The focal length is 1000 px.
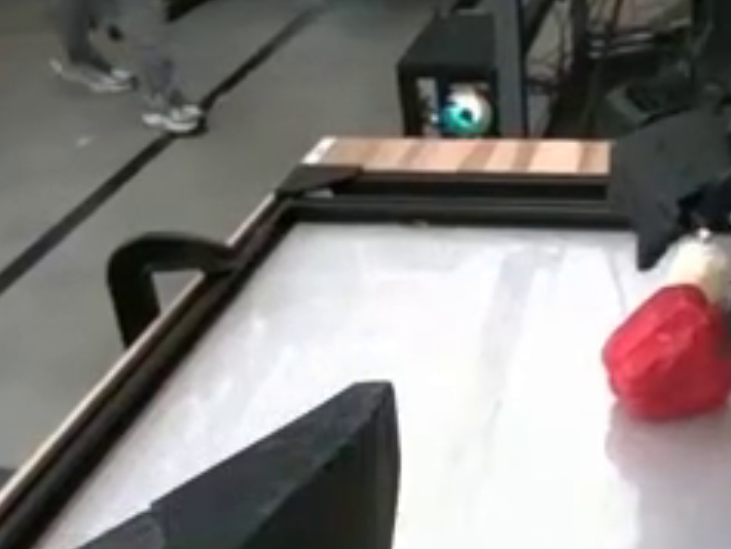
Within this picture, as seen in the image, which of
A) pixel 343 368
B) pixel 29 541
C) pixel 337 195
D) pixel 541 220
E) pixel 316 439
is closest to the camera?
pixel 316 439

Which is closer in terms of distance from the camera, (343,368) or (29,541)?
(29,541)

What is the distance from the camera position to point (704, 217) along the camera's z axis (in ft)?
1.421

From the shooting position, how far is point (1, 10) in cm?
497.6

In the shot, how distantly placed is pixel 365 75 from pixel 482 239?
306.0cm

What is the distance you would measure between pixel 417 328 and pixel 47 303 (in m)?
2.045

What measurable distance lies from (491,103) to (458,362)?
1.730 metres

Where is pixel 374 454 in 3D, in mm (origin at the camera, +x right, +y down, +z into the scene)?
(1, 17, 95)

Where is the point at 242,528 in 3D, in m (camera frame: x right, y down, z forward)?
(-0.008, 0.018, 0.075)

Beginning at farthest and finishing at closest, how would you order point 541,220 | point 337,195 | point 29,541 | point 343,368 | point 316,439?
point 337,195 → point 541,220 → point 343,368 → point 29,541 → point 316,439

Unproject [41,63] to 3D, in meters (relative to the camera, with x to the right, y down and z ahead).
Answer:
(-1.254, -0.845, 4.281)

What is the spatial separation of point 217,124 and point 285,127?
0.251 metres

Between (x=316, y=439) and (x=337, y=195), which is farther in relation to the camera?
(x=337, y=195)

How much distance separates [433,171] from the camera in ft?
3.005

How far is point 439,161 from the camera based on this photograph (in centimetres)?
94.2

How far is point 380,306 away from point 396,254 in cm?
8.0

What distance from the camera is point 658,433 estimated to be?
0.570 m

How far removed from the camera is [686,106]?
0.493m

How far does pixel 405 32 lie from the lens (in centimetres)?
419.2

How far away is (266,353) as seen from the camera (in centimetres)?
70.7

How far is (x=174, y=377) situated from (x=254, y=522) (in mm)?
633

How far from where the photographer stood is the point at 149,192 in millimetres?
3090
